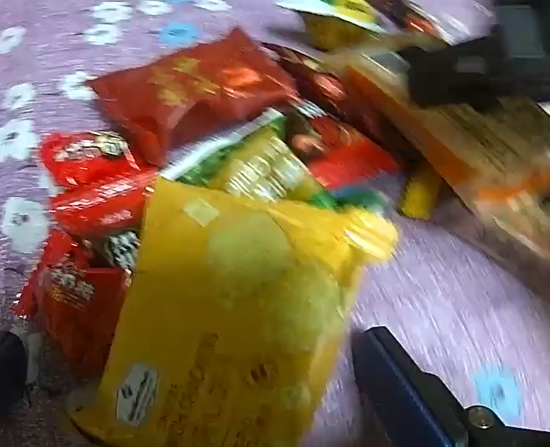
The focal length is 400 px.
distance camera to the spot at pixel (31, 379):
9.1 centimeters
the spot at pixel (269, 219) depth from viewpoint:
10.0 centimeters
the spot at pixel (92, 444) depth:
8.8 centimeters
depth to the spot at pixel (151, 139):
12.8 centimeters
depth at the spot at pixel (281, 266):
9.7 centimeters
